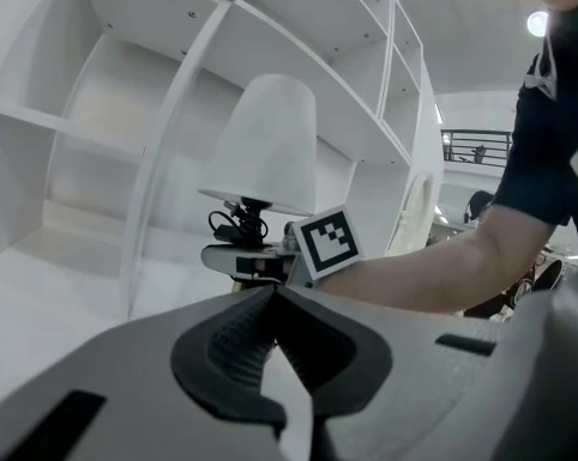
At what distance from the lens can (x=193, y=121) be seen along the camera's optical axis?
1.206ft

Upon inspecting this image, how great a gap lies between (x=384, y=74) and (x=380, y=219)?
0.487 metres

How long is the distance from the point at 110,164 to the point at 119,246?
19.4cm

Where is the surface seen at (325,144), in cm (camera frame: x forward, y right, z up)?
(62.9, 14.3, 32.3)

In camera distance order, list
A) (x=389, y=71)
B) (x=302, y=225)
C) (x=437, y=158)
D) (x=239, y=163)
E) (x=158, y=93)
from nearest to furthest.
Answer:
(x=239, y=163) < (x=302, y=225) < (x=158, y=93) < (x=389, y=71) < (x=437, y=158)

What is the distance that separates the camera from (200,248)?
1.529ft

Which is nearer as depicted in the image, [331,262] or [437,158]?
[331,262]

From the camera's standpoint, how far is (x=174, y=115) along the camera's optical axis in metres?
0.195

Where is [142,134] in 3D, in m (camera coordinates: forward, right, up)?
(0.301, -0.337, 0.210)

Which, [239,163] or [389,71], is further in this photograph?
[389,71]

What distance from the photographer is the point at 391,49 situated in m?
0.349

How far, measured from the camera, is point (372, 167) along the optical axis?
2.276 feet

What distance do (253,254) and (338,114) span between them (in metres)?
0.416

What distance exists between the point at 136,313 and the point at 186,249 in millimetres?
230

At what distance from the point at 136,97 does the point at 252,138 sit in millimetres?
378

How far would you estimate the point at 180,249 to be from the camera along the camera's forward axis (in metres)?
0.433

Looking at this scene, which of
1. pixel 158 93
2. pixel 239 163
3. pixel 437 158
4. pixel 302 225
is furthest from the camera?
pixel 437 158

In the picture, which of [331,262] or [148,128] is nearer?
[331,262]

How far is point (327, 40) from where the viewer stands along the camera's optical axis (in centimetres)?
41.2

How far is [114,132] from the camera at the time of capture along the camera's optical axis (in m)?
0.263

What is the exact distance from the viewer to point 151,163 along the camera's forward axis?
168 millimetres

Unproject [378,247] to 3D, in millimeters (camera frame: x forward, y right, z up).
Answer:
(648, 332, -68)

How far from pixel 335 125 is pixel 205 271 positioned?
1.815ft
